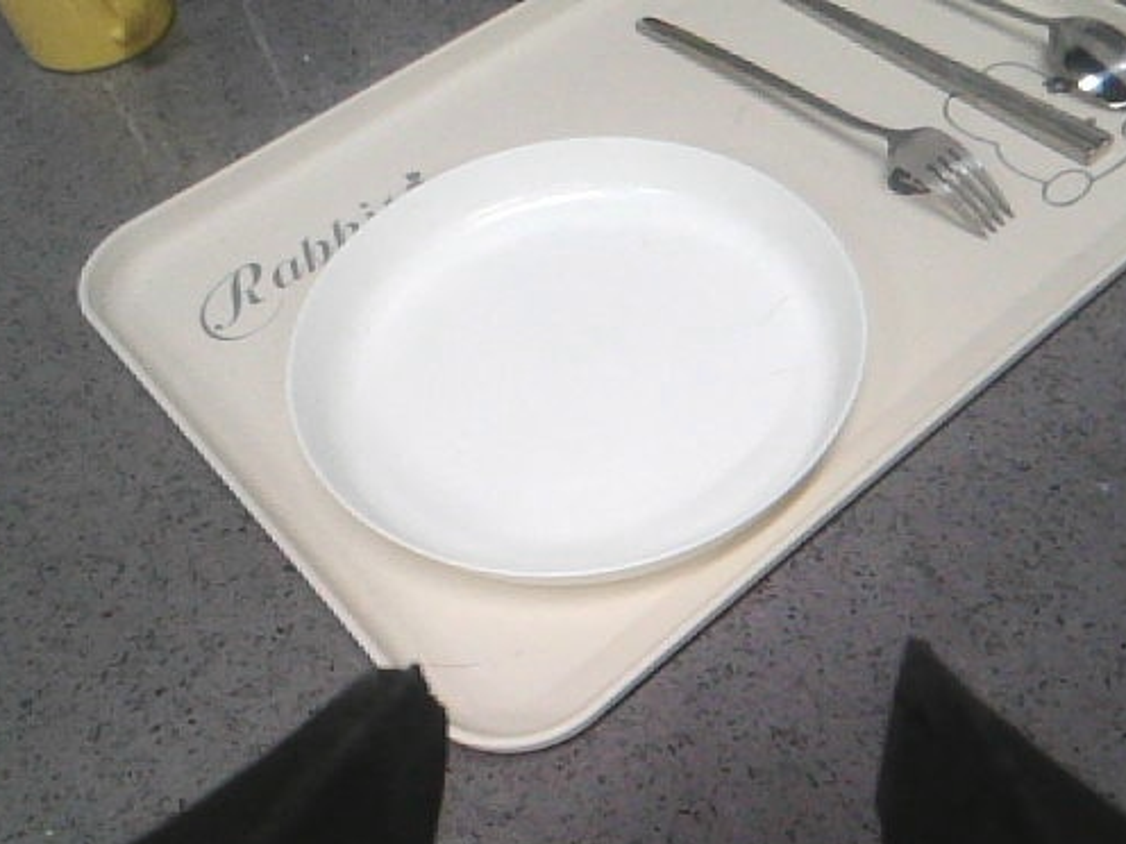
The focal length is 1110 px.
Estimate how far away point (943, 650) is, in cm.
30.5
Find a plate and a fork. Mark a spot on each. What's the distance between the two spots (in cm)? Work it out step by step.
Plate: pixel (582, 352), depth ≈ 37.2 cm
Fork: pixel (929, 159), depth ≈ 41.1 cm
Difference in the image plane ≈ 14.6 cm
Depth difference = 41.1 − 37.2 = 3.9 cm
Distance = √(difference in the image plane² + depth difference²) = √(14.6² + 3.9²) = 15.1 cm
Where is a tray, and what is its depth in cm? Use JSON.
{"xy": [194, 289], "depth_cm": 40.5}
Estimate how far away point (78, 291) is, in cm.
39.1
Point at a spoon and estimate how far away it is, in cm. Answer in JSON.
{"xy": [1097, 62], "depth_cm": 42.9}
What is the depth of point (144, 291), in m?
0.41
